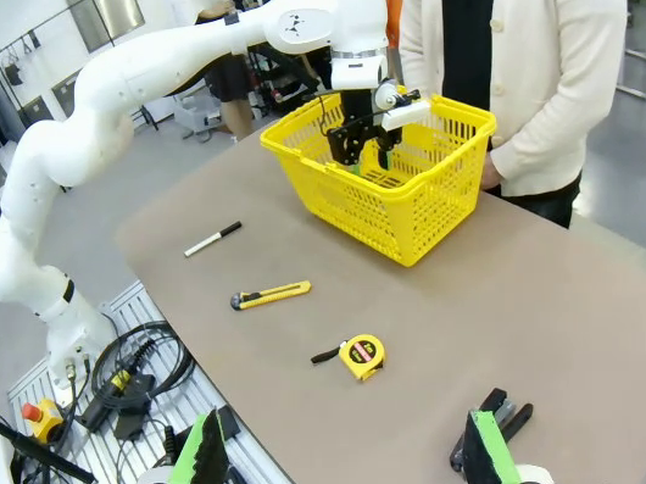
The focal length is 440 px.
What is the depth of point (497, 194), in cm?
87.8
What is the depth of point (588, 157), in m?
2.203
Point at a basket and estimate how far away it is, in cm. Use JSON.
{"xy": [412, 200], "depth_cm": 58.9}
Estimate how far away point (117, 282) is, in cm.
236.3
